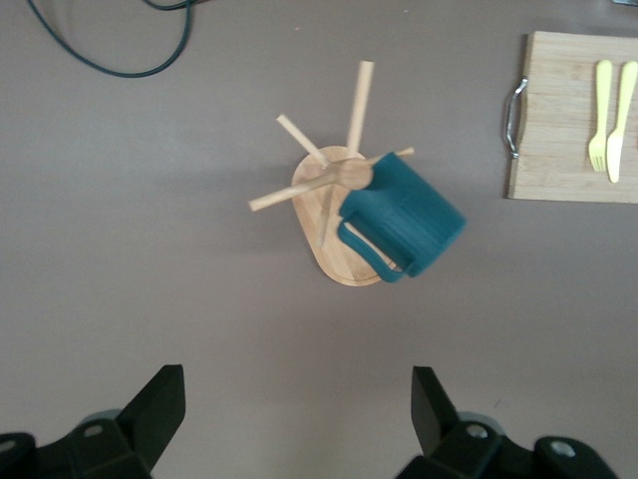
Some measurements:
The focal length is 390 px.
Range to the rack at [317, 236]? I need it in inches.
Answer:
22.9
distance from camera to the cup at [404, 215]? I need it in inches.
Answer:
13.1
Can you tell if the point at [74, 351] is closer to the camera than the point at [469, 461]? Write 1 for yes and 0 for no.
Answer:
0
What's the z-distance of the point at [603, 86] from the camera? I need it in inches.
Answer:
22.1
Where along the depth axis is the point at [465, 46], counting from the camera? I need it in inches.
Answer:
22.0
